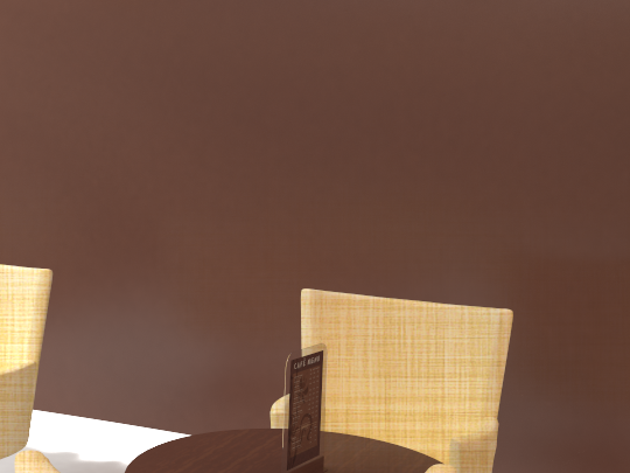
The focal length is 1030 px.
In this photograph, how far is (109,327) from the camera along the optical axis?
16.6 ft

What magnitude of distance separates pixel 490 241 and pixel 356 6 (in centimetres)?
116

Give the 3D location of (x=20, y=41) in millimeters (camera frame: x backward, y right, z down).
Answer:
(-5107, -1488, -984)

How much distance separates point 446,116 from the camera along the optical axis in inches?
171

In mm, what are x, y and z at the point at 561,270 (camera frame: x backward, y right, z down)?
(-4146, 963, 130)

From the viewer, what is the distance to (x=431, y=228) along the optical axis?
14.5 feet

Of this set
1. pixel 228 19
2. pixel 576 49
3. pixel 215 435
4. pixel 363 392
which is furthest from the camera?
pixel 228 19

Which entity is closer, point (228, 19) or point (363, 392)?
point (363, 392)

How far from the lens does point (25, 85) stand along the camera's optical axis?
16.8 ft

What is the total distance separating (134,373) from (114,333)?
0.22 metres

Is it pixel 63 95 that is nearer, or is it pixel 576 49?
pixel 576 49

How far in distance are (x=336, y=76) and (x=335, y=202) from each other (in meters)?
0.56

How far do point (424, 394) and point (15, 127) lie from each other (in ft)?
8.73

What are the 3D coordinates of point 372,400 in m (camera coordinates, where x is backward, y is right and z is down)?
(-3.68, 0.20, 0.57)

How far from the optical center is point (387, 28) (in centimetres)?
443

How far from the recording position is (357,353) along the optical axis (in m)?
3.68

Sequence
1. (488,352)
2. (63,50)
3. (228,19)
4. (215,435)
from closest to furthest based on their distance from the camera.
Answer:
(215,435) < (488,352) < (228,19) < (63,50)

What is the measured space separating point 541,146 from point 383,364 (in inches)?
45.0

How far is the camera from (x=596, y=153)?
13.3 ft

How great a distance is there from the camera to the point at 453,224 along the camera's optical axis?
436 cm

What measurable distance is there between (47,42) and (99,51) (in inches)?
12.0

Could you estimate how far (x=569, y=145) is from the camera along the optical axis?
161 inches
